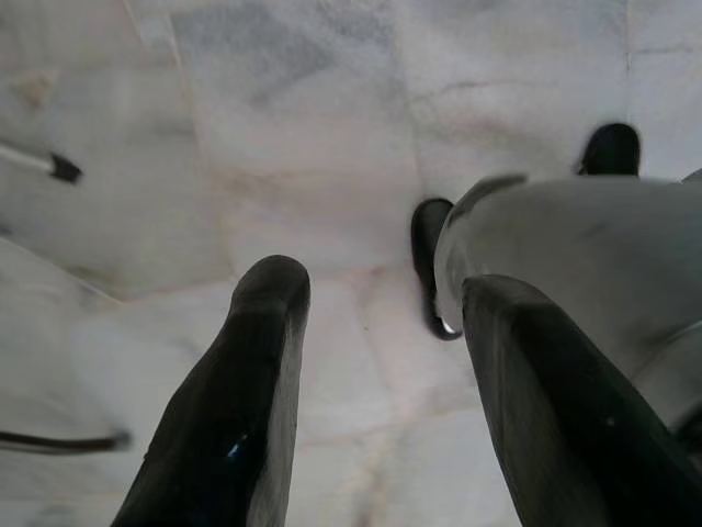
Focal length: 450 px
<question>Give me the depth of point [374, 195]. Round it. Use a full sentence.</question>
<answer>The camera is separated from point [374, 195] by 23 in.</answer>
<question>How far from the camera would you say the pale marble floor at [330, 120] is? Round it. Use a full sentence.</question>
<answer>The pale marble floor at [330, 120] is at a depth of 22 in.</answer>
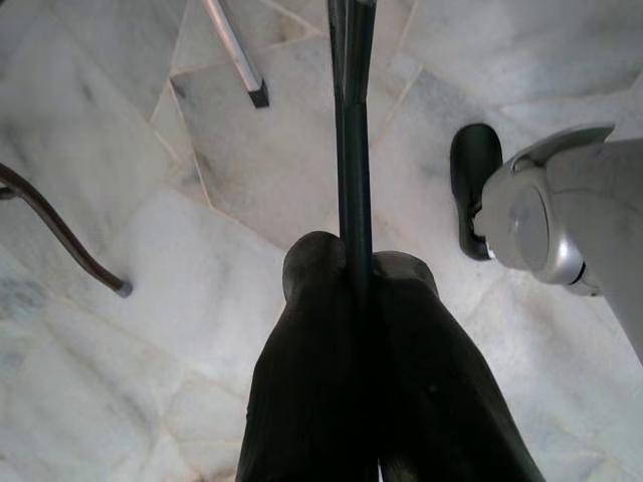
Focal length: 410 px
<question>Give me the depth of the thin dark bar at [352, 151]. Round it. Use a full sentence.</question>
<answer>The camera is separated from the thin dark bar at [352, 151] by 3 in.</answer>
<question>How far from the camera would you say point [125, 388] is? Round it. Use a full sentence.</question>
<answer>Point [125, 388] is at a depth of 30 in.</answer>
